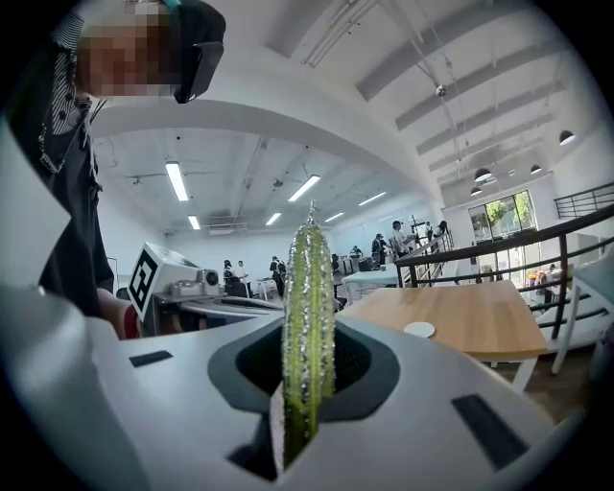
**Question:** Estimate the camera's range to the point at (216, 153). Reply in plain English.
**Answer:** The point at (216, 153) sits about 2.15 meters away.

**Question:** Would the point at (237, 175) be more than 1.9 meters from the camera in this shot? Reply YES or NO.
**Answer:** YES.

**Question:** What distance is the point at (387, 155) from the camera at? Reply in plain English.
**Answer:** Its depth is about 1.58 meters.

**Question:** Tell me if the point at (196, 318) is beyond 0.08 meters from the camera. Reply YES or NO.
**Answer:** YES.

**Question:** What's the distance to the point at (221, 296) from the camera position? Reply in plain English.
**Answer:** Looks like 0.16 meters.

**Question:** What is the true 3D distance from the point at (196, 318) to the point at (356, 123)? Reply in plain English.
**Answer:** roughly 2.01 meters

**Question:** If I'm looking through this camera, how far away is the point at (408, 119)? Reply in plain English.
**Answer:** Maybe 2.24 meters.

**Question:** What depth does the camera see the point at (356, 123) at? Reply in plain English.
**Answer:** About 1.36 meters.

